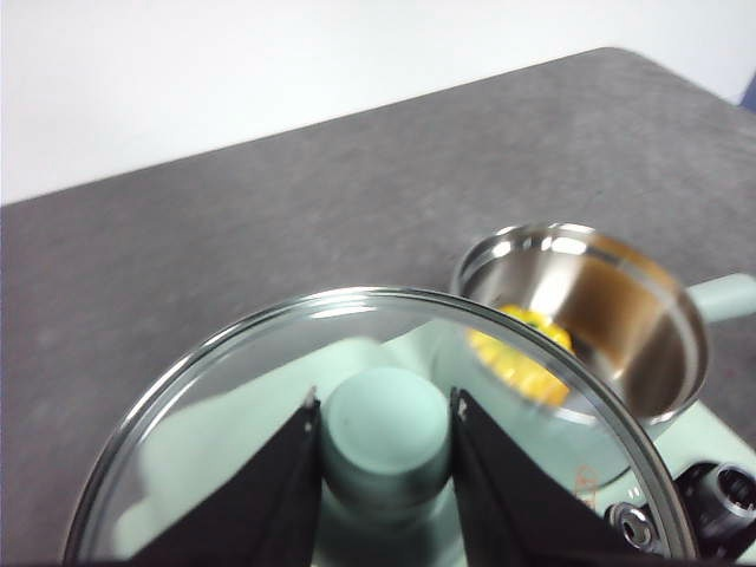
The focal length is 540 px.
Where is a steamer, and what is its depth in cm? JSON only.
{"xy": [591, 313], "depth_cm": 40.9}
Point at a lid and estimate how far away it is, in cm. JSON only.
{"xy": [365, 438], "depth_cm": 10.6}
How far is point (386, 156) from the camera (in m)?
0.680
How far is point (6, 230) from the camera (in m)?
0.535
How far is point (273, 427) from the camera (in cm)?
17.1
